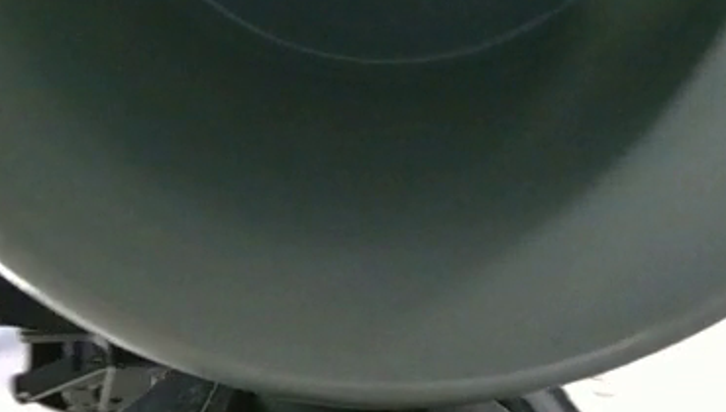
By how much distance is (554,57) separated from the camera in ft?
0.404

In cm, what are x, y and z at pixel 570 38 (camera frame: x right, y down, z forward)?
(3.0, -2.4, 12.4)

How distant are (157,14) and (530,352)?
2.85 inches

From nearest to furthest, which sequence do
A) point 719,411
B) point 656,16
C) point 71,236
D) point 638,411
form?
point 71,236
point 656,16
point 719,411
point 638,411

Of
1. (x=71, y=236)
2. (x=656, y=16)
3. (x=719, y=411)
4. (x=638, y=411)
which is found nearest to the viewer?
(x=71, y=236)

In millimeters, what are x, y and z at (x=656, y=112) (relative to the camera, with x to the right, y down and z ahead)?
(35, -11, 104)

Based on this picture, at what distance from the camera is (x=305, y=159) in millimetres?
115

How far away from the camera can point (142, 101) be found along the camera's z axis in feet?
0.360

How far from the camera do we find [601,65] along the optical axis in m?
0.116

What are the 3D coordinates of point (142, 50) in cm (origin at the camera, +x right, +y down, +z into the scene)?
(-3.0, -2.1, 11.5)

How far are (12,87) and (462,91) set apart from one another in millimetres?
63

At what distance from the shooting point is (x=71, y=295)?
85 mm

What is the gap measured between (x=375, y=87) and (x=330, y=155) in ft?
0.060

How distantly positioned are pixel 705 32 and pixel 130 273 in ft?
0.246

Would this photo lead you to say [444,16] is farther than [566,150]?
Yes

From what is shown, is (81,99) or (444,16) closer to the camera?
(81,99)

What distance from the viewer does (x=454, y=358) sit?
8.8 cm

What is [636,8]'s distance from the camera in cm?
11.9

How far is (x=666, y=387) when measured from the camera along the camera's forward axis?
0.369m

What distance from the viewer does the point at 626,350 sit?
83 millimetres

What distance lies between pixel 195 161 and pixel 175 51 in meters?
0.021

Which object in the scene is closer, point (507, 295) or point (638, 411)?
point (507, 295)

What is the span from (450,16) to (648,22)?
0.102 feet
